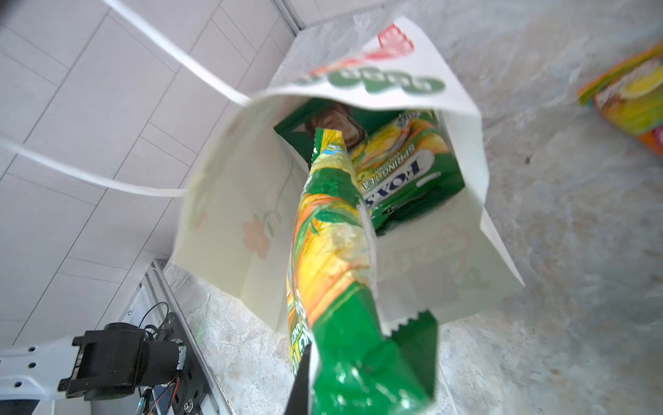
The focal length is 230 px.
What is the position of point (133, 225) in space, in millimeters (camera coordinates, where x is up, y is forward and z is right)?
(-6, 593, -475)

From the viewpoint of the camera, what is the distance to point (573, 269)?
19.3 centimetres

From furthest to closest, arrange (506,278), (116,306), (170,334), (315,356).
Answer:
1. (116,306)
2. (170,334)
3. (506,278)
4. (315,356)

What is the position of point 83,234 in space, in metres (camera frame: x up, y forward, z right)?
(-0.023, 0.536, -0.545)

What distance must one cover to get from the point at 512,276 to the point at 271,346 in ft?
0.987

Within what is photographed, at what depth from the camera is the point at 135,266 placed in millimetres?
625

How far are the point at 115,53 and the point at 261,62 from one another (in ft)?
1.068

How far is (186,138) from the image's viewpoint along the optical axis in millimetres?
606

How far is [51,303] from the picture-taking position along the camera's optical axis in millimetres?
536

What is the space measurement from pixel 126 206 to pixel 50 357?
1.211ft

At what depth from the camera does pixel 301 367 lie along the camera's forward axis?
0.256 feet

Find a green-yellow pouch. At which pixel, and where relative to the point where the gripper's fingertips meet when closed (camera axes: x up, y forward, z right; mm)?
[330, 251], offset (41, -14, 5)

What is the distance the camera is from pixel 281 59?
0.689 metres

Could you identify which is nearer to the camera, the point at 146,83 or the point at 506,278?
the point at 506,278

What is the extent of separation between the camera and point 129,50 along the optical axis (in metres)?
0.489

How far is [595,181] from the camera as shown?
0.204m

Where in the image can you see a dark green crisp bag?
(323,122)

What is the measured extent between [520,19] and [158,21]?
65.6 cm

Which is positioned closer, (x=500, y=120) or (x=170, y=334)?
(x=500, y=120)
